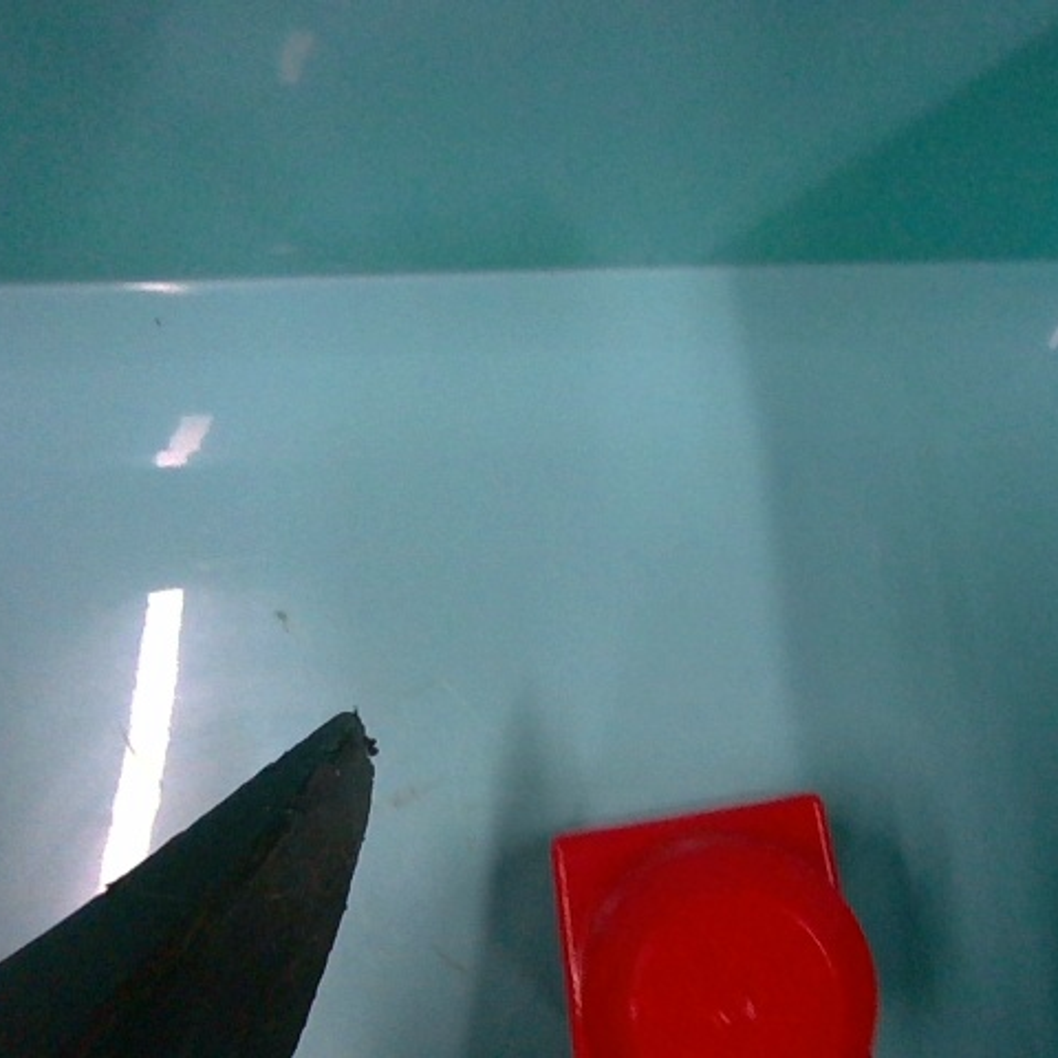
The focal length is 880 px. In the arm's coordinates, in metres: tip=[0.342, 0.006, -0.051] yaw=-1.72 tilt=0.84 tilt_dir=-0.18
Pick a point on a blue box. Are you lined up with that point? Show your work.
Blue box: pixel (602, 488)
Going straight down, the gripper lands at: (711, 771)
Gap right in the picture: about -0.018 m
Gap up in the picture: about 0.045 m
Picture right, in the arm's axes = (cos(yaw), sin(yaw)) = (cos(-1.72), sin(-1.72)) = (-0.149, -0.989)
Picture up, in the arm's axes = (-sin(yaw), cos(yaw)) = (0.989, -0.149)
Move = gap right * picture right + gap up * picture up = -0.018 * (-0.149, -0.989) + 0.045 * (0.989, -0.149) = (0.047, 0.011) m
Goal = tip + move = (0.342, 0.006) + (0.047, 0.011) = (0.389, 0.017) m
Distance to move = sqrt(0.047^2 + 0.011^2) = 0.048 m
Lined up (within 0.02 m)? 0.048 >= 0.02, so no
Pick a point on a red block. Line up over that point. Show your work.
Red block: pixel (710, 937)
Going straight down, the gripper lands at: (711, 771)
Gap right in the picture: about -0.002 m
Gap up in the picture: about -0.022 m
Picture right, in the arm's axes = (cos(yaw), sin(yaw)) = (cos(-1.72), sin(-1.72)) = (-0.149, -0.989)
Picture up, in the arm's axes = (-sin(yaw), cos(yaw)) = (0.989, -0.149)
Move = gap right * picture right + gap up * picture up = -0.002 * (-0.149, -0.989) + (-0.022) * (0.989, -0.149) = (-0.021, 0.005) m
Goal = tip + move = (0.342, 0.006) + (-0.021, 0.005) = (0.321, 0.011) m
Distance to move = sqrt((-0.021)^2 + 0.005^2) = 0.022 m
Lined up already (within 0.02 m)? 0.022 >= 0.02, so no
